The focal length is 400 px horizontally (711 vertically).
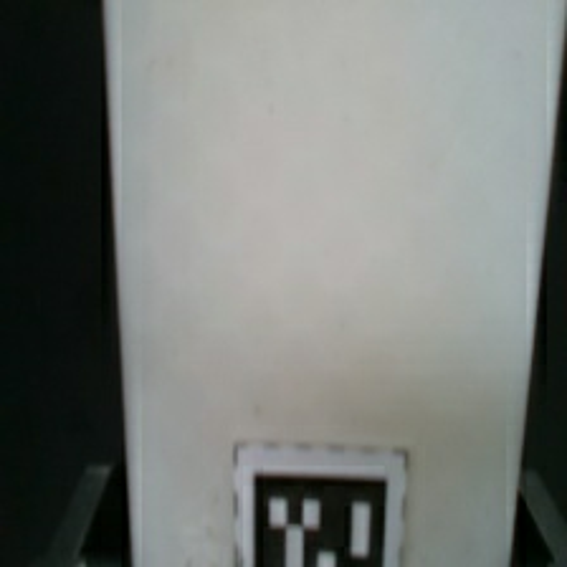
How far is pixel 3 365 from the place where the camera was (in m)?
0.235

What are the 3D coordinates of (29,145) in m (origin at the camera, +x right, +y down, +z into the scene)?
(-0.139, -0.041, 0.216)

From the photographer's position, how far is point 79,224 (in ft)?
0.733

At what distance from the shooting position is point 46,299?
230mm

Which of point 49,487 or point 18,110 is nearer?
point 18,110

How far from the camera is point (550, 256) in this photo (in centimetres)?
23.3

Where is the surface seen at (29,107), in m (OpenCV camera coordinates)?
(-0.138, -0.051, 0.213)

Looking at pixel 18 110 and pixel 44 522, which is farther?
pixel 44 522

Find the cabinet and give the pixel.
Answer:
[317, 241]

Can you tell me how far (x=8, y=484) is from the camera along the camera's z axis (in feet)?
0.807

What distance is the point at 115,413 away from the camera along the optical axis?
24.1 cm

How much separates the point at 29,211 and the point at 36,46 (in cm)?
5.0

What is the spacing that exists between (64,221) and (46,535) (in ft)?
0.379

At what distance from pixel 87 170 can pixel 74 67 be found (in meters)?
0.031

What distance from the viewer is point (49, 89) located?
0.212 meters

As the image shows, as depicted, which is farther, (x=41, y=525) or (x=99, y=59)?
(x=41, y=525)

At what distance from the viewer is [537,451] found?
0.815ft

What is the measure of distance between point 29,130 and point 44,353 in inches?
2.83
